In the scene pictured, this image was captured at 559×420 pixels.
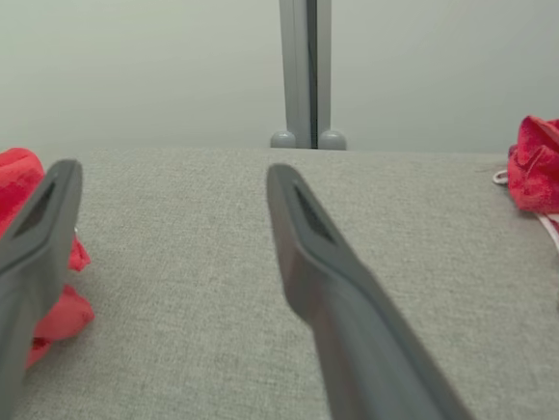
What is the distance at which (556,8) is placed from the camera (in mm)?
572

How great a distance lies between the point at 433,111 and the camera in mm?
664

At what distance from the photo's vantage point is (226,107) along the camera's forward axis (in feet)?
2.289

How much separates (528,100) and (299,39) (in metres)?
0.292

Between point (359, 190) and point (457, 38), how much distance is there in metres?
0.354

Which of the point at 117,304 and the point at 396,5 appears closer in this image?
the point at 117,304

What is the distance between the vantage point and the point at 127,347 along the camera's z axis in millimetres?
236

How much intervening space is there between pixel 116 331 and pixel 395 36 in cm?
51.9

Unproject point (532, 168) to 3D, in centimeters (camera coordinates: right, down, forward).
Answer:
(14.9, -2.7, 31.7)

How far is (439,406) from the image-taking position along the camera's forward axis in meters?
0.066

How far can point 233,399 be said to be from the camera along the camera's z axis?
21.6 cm

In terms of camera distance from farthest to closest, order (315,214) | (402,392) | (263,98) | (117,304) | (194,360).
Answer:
1. (263,98)
2. (117,304)
3. (194,360)
4. (315,214)
5. (402,392)

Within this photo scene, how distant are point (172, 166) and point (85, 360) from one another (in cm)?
20.8

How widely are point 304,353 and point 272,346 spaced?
15mm

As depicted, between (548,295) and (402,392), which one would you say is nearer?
(402,392)

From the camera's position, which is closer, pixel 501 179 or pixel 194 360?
pixel 194 360

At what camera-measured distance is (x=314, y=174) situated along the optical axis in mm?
383

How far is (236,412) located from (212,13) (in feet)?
1.789

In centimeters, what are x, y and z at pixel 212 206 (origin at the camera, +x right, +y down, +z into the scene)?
(-4.9, -0.3, 33.9)

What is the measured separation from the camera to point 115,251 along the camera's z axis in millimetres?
294

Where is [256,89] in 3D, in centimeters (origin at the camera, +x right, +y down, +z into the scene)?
(-3.3, -17.5, 67.5)

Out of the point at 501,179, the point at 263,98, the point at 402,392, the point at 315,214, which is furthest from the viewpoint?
the point at 263,98

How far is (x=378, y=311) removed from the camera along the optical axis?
0.076 m
